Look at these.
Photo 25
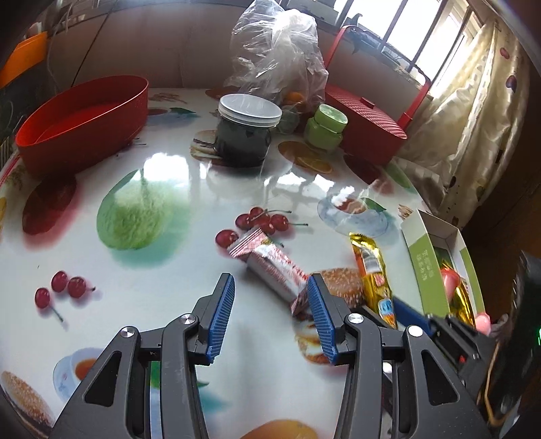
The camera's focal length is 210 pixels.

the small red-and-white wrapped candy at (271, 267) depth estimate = 5.6 in
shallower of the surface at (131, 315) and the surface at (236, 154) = the surface at (131, 315)
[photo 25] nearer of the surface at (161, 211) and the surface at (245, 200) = the surface at (161, 211)
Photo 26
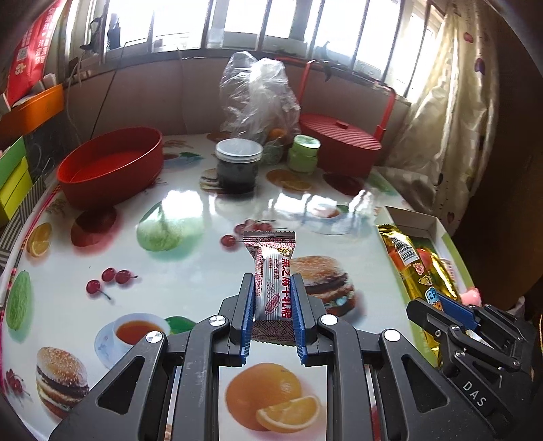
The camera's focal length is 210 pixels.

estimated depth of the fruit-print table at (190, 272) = 8.1 in
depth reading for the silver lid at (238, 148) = 11.4 in
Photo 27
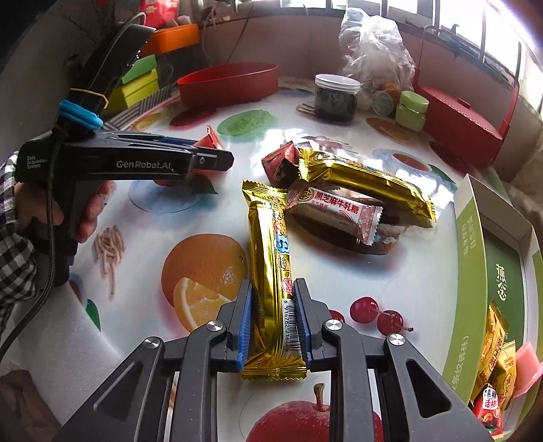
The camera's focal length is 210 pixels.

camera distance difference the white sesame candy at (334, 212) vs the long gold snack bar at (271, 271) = 1.4 in
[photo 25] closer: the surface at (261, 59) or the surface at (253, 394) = the surface at (253, 394)
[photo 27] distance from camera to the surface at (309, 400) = 3.5 in
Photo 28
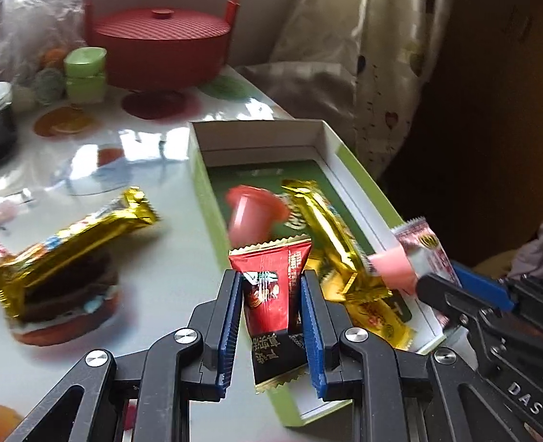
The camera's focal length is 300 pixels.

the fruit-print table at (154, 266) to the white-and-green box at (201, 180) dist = 2.8 in
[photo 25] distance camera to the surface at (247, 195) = 7.8 in
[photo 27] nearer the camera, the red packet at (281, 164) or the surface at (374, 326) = the surface at (374, 326)
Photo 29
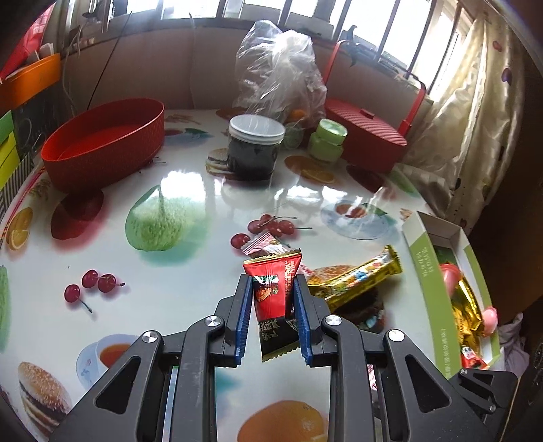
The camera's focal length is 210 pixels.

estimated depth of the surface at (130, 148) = 7.7 in
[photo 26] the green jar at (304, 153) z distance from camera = 13.8 in
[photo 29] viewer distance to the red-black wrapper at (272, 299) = 4.3 in
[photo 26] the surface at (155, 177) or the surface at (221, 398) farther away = the surface at (155, 177)
